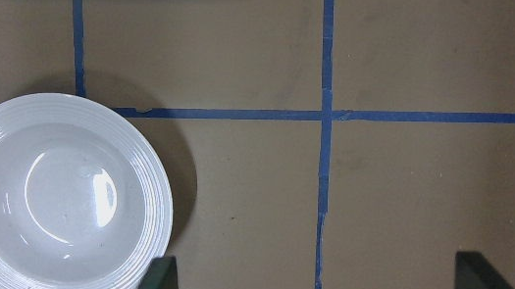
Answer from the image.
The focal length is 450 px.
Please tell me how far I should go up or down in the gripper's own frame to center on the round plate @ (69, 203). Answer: Down: 3.0 in
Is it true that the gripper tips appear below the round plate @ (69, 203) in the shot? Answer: Yes
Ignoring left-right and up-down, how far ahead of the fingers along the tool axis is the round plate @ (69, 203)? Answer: 11.8 in
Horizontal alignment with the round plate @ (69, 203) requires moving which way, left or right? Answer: Left
